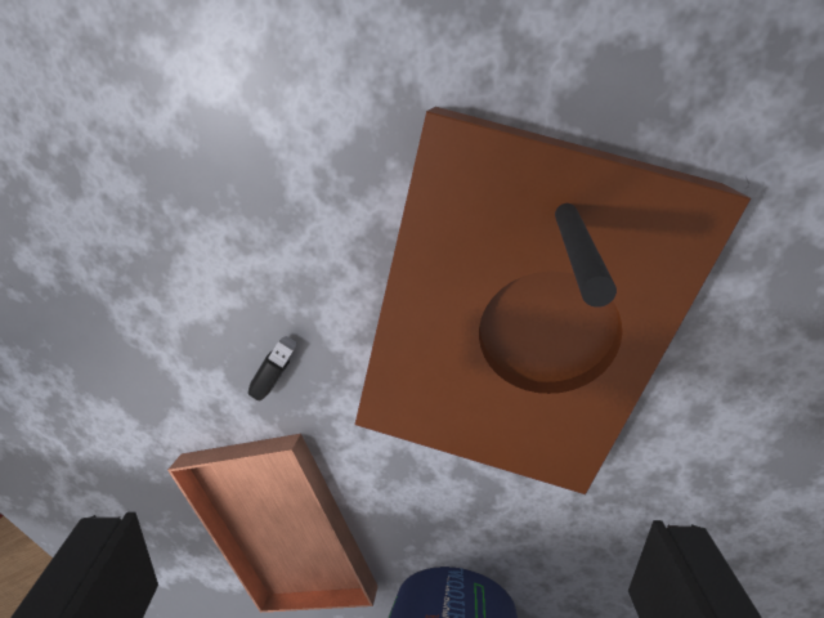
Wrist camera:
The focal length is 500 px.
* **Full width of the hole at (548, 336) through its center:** 2.1 inches
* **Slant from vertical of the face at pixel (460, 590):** 9 degrees
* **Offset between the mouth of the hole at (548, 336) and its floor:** 0.3 inches
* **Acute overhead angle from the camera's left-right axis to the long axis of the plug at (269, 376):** 57 degrees
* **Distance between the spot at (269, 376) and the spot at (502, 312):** 4.6 inches
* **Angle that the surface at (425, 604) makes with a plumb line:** 8 degrees
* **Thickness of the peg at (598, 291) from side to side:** 0.3 inches
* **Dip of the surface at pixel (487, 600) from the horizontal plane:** 81 degrees
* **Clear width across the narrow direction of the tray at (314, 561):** 3.0 inches
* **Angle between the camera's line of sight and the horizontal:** 63 degrees
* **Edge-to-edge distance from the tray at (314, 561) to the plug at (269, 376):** 1.1 inches
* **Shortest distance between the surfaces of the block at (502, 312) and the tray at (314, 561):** 1.9 inches
